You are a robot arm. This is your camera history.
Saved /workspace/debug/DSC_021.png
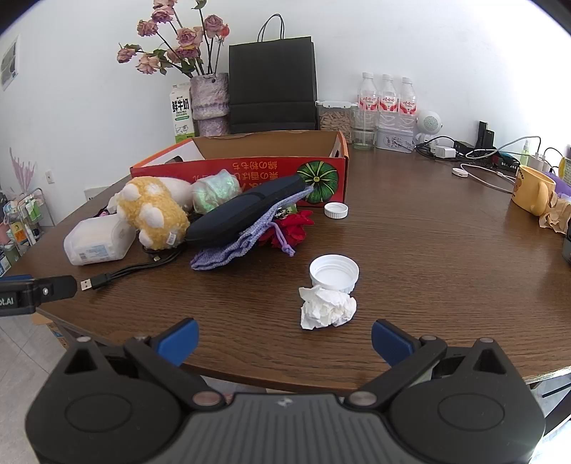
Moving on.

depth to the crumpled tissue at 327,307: 183 millimetres.
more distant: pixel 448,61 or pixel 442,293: Pixel 448,61.
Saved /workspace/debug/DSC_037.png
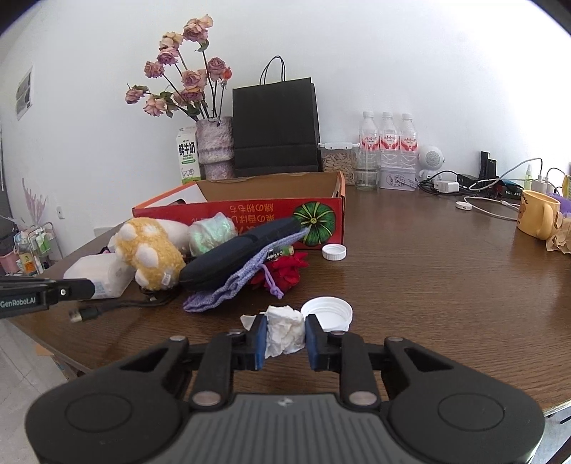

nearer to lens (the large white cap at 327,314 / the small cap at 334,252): The large white cap.
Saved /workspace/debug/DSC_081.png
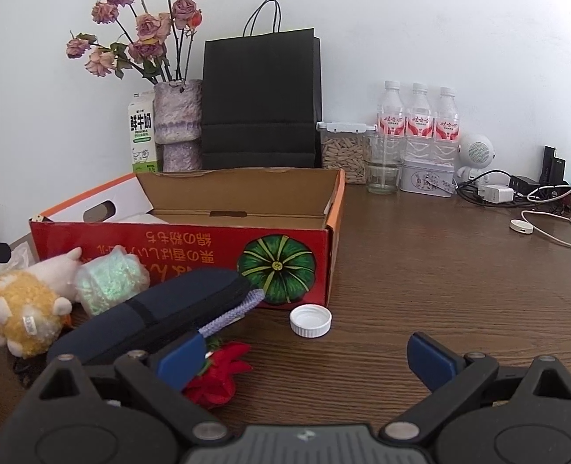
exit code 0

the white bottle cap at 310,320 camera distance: 227 millimetres.
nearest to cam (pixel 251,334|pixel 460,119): Pixel 251,334.
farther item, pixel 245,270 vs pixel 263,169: Pixel 263,169.
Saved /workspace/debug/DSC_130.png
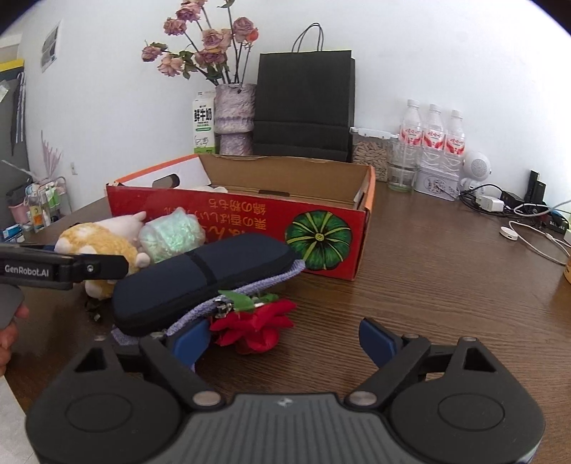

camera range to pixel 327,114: 569 millimetres.
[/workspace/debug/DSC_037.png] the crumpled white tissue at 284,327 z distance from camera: 134 millimetres.
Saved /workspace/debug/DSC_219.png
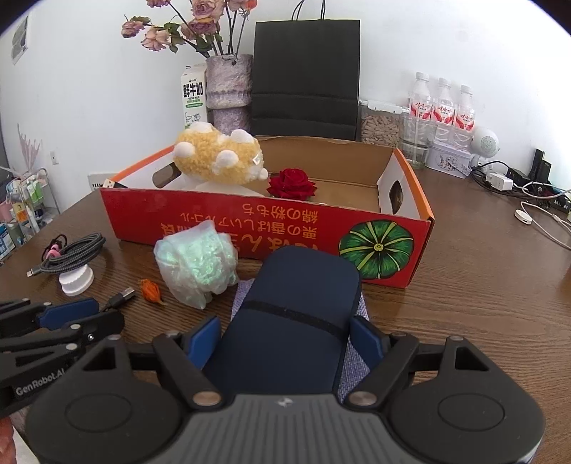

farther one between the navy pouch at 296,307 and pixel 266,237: Pixel 266,237.
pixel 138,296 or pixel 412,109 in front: Pixel 138,296.
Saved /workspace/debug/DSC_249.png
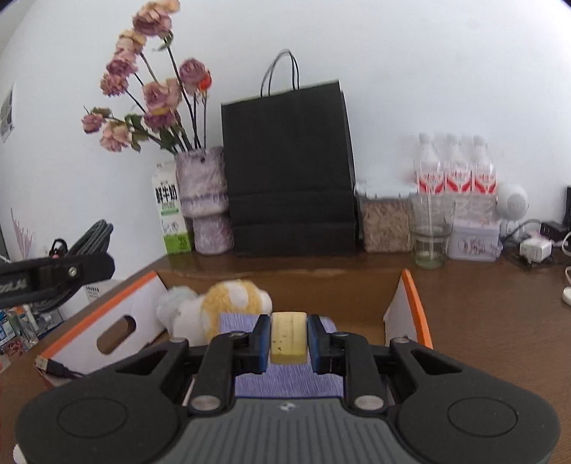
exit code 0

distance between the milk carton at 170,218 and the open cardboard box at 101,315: 417 millimetres.
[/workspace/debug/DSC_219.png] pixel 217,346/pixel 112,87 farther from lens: Pixel 112,87.
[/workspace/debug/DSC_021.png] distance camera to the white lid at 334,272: 221 millimetres.
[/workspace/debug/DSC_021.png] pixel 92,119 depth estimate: 869 millimetres.
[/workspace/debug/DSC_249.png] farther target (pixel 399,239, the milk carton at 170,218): The milk carton at 170,218.
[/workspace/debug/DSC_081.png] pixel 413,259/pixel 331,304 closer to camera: Pixel 331,304.
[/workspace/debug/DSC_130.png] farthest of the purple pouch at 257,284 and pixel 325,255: Pixel 325,255.
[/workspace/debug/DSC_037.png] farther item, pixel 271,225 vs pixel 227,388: Pixel 271,225.
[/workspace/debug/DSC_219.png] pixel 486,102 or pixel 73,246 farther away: Pixel 486,102.
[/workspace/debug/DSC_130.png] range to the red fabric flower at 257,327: 143 millimetres.
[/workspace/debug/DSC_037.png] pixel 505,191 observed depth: 610 millimetres.
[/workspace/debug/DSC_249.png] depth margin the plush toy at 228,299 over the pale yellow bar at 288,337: 110 millimetres.
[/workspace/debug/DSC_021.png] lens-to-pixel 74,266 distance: 269 millimetres.
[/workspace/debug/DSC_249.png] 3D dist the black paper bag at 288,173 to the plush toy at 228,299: 340 millimetres.
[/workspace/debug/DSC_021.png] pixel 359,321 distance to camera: 194 millimetres.
